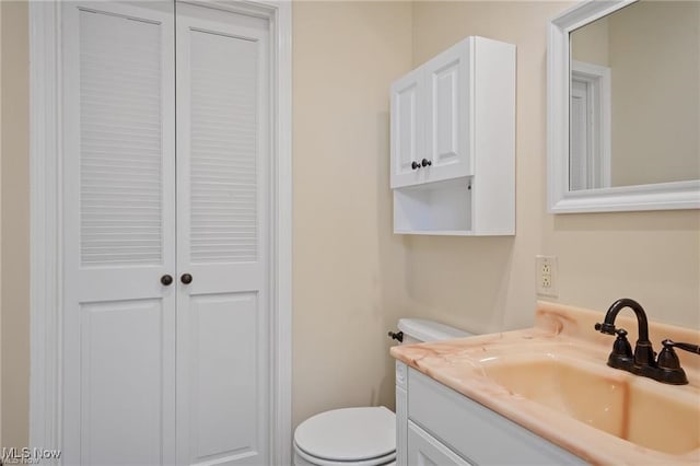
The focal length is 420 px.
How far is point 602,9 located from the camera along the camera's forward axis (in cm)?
113

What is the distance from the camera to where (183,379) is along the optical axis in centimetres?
170

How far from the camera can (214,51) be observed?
175 centimetres

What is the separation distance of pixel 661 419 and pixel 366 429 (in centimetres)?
100

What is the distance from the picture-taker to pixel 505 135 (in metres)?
1.39

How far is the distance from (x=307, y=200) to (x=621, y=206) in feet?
3.84

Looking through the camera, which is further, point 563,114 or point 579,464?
point 563,114

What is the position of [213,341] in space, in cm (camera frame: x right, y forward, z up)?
(-57, 175, -45)

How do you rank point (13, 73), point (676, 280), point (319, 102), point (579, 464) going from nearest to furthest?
point (579, 464) < point (676, 280) < point (13, 73) < point (319, 102)

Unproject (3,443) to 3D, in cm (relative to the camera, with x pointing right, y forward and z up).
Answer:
(-115, 140, -70)

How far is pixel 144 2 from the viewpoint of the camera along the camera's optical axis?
1.63m

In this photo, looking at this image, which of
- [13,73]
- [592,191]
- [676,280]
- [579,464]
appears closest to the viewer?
[579,464]

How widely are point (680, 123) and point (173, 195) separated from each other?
5.38 feet

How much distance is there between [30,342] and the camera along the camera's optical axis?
4.70 feet

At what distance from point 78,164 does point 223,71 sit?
0.67m

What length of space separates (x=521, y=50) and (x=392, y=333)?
1.21m

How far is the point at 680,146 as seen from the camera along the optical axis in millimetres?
968

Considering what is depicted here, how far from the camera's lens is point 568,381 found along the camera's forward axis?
3.39ft

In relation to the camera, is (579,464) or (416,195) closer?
(579,464)

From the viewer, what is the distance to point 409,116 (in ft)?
5.42

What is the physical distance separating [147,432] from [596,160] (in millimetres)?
1838

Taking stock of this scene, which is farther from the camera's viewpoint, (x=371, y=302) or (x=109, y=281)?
(x=371, y=302)

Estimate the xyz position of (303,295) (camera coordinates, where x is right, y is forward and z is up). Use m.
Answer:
(-0.20, 1.83, -0.27)
